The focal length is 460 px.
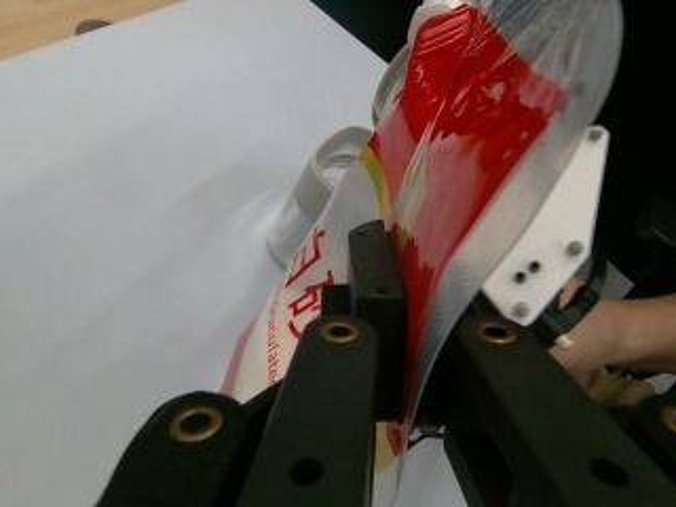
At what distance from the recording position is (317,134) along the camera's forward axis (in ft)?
1.51

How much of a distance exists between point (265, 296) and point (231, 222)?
0.07 metres

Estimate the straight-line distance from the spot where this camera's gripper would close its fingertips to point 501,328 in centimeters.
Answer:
4.1

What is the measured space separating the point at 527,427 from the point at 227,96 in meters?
0.44

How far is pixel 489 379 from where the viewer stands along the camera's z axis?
64 mm

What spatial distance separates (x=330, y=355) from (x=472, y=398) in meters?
0.02

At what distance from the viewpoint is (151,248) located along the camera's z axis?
12.92 inches

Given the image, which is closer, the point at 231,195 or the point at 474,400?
the point at 474,400

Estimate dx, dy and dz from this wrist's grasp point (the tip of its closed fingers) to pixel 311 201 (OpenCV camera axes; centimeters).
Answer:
(-2.8, -3.6, 18.8)

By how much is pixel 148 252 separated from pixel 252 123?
0.558 ft

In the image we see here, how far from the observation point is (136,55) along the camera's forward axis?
0.42 m

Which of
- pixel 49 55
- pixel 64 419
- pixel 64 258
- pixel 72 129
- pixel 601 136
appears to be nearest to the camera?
pixel 601 136

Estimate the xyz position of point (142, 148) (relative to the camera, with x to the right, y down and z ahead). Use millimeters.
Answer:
(-157, -84, 368)

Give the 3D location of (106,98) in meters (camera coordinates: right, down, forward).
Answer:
(-0.191, -0.128, 0.380)

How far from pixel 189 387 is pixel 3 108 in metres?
0.25

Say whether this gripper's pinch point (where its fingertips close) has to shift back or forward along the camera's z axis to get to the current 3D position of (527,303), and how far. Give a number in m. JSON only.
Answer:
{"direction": "forward", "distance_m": 0.075}

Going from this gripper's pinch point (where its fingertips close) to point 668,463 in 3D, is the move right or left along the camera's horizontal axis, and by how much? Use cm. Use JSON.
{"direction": "right", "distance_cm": 2.8}

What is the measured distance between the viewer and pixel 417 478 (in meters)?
0.32

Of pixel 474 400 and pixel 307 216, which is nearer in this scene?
pixel 474 400

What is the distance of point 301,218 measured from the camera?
31.5cm

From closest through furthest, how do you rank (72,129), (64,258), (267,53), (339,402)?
(339,402)
(64,258)
(72,129)
(267,53)

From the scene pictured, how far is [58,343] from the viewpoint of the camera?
27.3 cm

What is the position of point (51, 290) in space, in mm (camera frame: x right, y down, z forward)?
(-179, 23, 288)

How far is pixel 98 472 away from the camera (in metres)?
0.25

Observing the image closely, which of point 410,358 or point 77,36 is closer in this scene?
point 410,358

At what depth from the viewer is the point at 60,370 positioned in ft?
0.87
